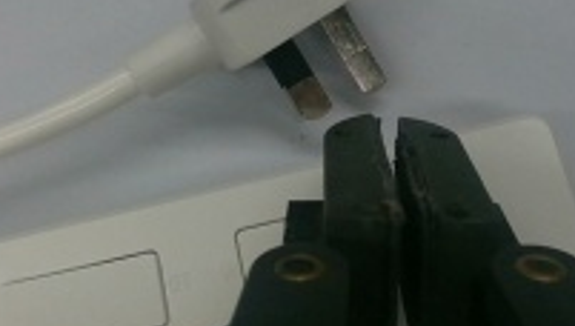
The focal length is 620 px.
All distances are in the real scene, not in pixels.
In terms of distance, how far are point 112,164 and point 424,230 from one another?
0.092 meters

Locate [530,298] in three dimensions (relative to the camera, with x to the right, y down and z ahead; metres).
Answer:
(0.025, 0.014, 0.063)

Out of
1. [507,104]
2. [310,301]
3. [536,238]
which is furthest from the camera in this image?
[507,104]

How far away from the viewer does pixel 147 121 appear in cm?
14.8

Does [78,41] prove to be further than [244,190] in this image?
Yes

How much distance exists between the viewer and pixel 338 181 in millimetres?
83

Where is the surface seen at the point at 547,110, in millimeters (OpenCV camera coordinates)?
(61, -12, 141)

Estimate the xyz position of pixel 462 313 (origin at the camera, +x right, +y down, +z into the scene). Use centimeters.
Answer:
(2.1, 1.8, 7.4)

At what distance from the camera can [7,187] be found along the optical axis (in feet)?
0.483

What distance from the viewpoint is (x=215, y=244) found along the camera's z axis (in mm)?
115

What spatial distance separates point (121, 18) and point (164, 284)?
0.072 meters

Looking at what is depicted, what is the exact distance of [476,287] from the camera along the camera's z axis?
0.073m

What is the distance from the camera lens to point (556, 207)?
0.369 feet

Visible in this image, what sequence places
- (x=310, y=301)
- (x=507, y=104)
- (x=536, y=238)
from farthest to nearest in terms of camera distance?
(x=507, y=104), (x=536, y=238), (x=310, y=301)

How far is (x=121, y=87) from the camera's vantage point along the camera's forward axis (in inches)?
5.04

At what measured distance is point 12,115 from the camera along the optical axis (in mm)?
151

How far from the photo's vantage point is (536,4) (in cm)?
14.7

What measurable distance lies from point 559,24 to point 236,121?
8.1 cm

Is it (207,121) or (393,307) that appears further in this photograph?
(207,121)

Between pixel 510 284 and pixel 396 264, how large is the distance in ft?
0.051

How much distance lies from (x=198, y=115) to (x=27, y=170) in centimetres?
4.1

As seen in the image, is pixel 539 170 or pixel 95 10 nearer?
pixel 539 170
